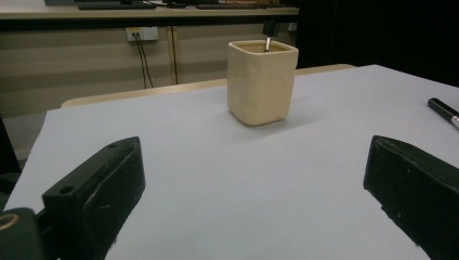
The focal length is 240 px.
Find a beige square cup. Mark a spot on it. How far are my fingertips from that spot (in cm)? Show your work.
Where the fingertips would meet: pixel (250, 145), depth ≈ 11.4 cm
Beige square cup: pixel (260, 69), depth ≈ 30.2 cm
Forward = object depth − fingertip depth = 30.2 − 11.4 = 18.8 cm
Right of the fingertips ≈ 2.9 cm
Down from the fingertips ≈ -8.5 cm
Straight-line distance = √(forward² + right² + down²) = √(18.8² + 2.9² + (-8.5)²) = 20.8 cm
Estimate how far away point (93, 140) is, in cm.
31.5
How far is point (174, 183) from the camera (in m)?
0.25
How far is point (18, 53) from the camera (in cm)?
112.3
